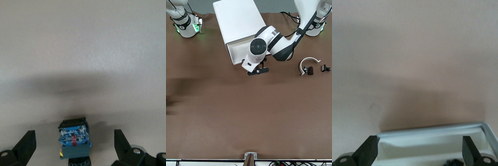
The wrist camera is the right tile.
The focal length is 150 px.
What's the camera's distance to the open drawer at (431, 146)? 35.7 centimeters
How much lateral travel brings the tool tip in line with the open drawer at (431, 146)? 1.7 centimeters to the right
The open drawer at (431, 146): how far above or below the gripper axis, as the wrist camera sees it? 9.4 centimeters down
